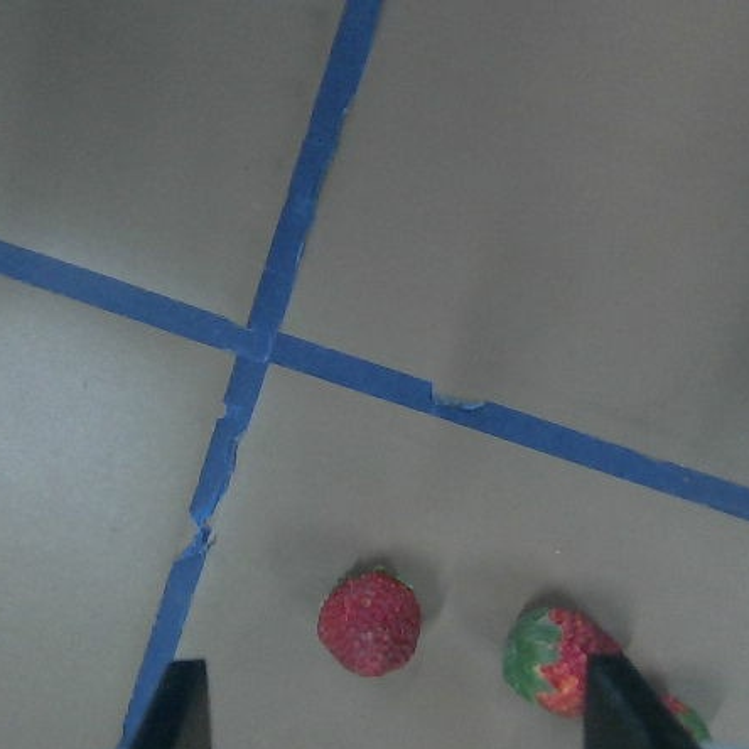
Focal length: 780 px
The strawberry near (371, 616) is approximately 1.2 inches in width.
